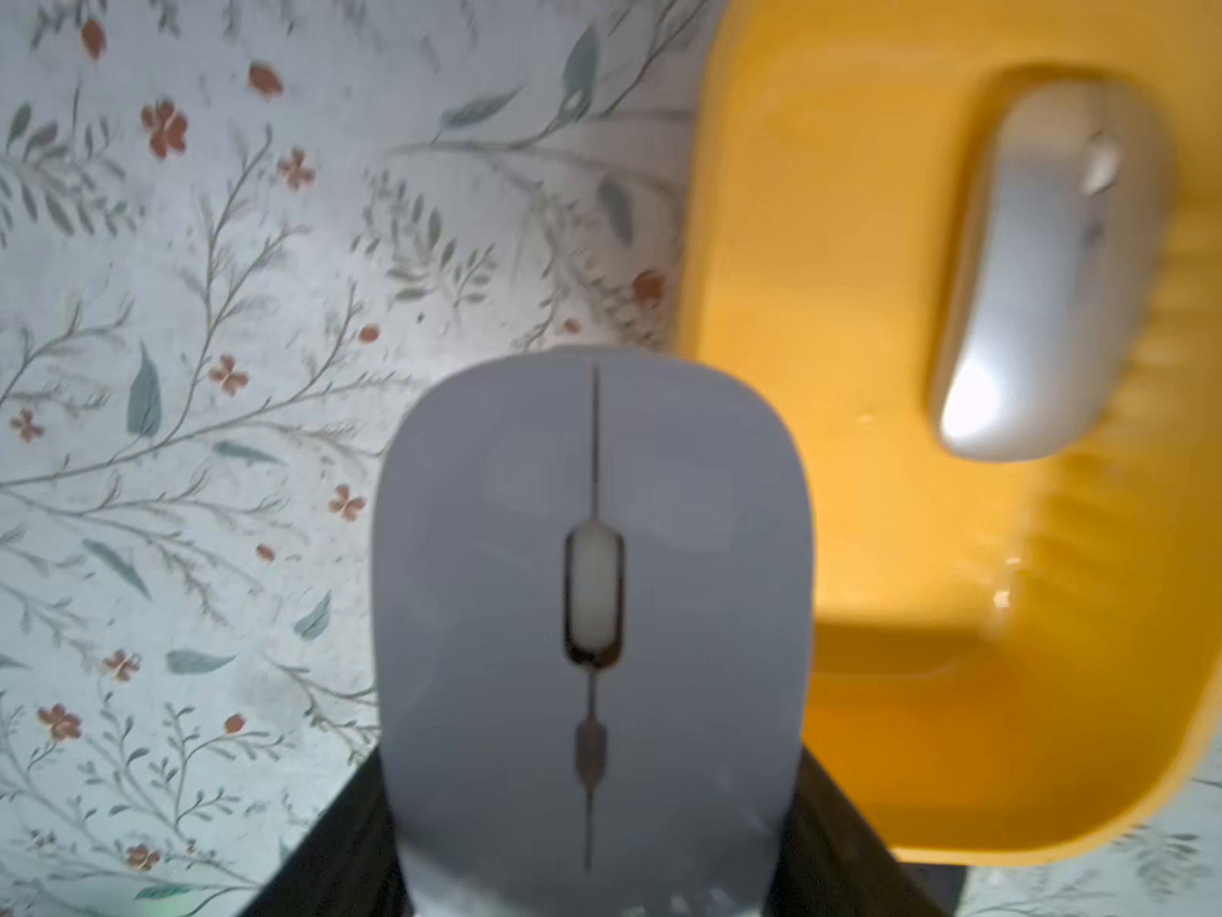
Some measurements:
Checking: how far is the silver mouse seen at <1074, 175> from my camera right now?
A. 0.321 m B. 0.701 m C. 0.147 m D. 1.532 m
C
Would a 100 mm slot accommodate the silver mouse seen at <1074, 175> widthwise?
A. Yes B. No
A
